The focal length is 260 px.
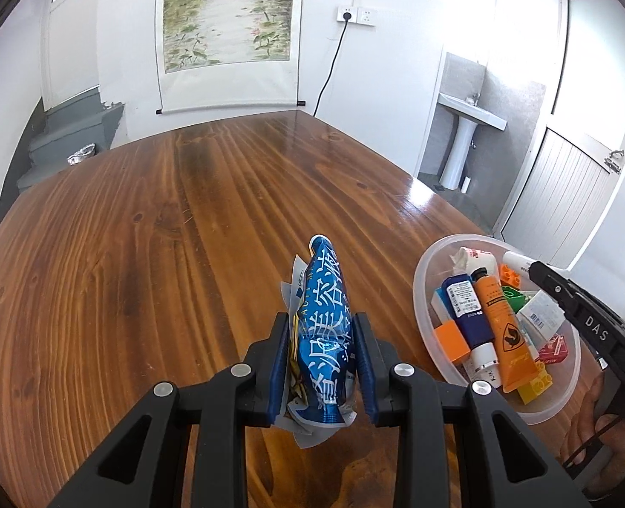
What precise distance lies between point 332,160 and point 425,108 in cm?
96.0

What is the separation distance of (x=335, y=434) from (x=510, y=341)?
15.5cm

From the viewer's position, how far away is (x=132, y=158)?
0.469m

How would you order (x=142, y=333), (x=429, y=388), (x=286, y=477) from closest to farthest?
(x=429, y=388) < (x=286, y=477) < (x=142, y=333)

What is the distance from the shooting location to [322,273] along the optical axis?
112 millimetres

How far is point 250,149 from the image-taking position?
48.3 centimetres

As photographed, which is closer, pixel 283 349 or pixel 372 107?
pixel 283 349

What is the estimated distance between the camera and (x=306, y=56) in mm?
926

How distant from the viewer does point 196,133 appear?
1.857ft

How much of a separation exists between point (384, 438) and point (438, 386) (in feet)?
0.395

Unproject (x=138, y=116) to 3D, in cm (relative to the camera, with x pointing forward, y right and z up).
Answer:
(108.0, -98.3, 76.6)

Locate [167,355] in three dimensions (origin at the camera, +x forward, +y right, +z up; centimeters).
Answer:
(18.7, -12.4, -8.6)

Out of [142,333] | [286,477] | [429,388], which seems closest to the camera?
[429,388]

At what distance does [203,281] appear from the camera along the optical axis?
0.247 meters

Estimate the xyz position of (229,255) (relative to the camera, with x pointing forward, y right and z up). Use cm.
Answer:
(27.5, -9.0, -0.2)

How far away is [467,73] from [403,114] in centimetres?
123.7

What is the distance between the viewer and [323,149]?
500mm

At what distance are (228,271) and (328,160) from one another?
0.994 feet

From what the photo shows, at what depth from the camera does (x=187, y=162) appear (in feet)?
1.443

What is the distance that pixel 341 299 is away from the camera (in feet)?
0.353

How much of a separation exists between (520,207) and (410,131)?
34.69 inches

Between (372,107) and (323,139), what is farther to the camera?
(372,107)
